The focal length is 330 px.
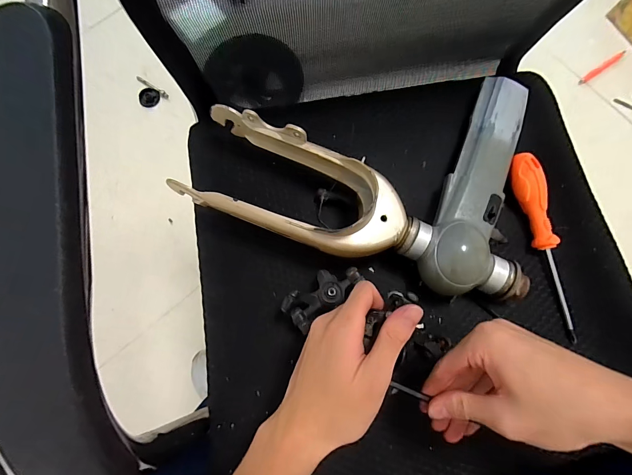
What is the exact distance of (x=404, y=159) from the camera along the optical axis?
394 mm

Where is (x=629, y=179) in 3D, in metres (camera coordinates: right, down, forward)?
(0.826, -0.153, 0.866)

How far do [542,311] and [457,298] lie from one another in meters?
0.09

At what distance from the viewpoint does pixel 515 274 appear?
32.3cm

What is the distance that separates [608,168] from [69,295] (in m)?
1.17

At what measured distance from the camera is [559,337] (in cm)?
34.2

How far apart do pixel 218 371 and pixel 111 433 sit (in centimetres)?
17.5

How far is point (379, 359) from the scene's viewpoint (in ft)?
0.78

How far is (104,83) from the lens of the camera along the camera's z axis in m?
0.83

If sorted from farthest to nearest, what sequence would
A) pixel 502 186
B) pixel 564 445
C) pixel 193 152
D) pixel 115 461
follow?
pixel 193 152
pixel 502 186
pixel 564 445
pixel 115 461

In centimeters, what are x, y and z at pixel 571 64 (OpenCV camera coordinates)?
(83.1, -56.0, 106.9)

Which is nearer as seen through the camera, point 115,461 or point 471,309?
point 115,461

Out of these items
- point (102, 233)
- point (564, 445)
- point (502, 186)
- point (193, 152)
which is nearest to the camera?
point (564, 445)

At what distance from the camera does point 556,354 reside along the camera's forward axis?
219 mm

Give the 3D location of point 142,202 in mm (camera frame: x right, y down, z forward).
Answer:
(-469, -93, 886)

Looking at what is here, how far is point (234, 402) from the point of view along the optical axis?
32.8 cm

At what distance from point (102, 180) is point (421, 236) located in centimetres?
87.1

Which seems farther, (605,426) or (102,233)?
(102,233)

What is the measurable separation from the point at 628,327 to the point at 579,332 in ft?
0.18

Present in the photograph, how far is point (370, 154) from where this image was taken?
396 mm

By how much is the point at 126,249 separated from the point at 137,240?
3.5 centimetres

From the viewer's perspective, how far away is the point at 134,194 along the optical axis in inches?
35.03
